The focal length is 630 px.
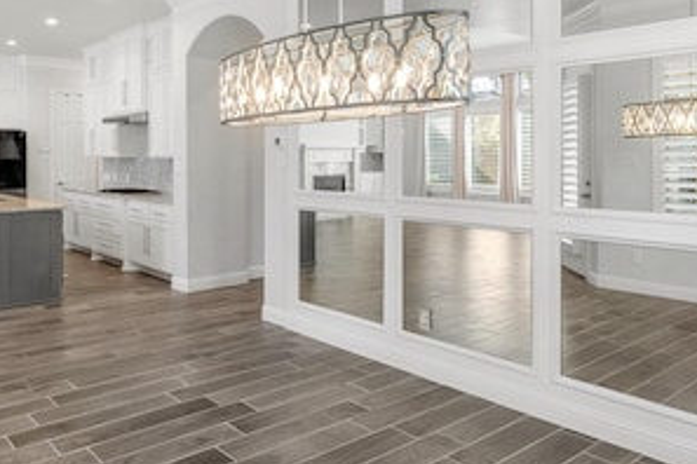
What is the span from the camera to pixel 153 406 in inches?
129

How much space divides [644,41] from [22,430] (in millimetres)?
3389

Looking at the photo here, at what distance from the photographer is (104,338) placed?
4.34 meters

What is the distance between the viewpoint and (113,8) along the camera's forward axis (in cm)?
579

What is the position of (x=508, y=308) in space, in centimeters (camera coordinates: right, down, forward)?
(90, 43, 408)

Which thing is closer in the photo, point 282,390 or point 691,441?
point 691,441

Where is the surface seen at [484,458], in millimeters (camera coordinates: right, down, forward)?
(547, 959, 3022)

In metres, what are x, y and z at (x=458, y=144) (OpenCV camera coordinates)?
(0.60, -0.52, 3.76)

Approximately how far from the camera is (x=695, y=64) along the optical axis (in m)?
2.96

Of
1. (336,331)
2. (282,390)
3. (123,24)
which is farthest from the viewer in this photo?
(123,24)

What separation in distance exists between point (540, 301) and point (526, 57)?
123 centimetres

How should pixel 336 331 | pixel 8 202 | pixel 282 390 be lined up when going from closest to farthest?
pixel 282 390 < pixel 336 331 < pixel 8 202

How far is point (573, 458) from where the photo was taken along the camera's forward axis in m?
3.09

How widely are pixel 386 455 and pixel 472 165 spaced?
1635mm

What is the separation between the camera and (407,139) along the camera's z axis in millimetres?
3925

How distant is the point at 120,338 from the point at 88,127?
4.48 meters

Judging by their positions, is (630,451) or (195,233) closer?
(630,451)

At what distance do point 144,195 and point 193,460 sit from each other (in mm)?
4960

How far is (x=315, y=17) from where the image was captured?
446 cm

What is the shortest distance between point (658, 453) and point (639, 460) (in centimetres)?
9

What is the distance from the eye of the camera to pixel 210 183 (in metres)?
5.95

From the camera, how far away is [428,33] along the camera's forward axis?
183 cm

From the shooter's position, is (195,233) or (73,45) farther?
(73,45)
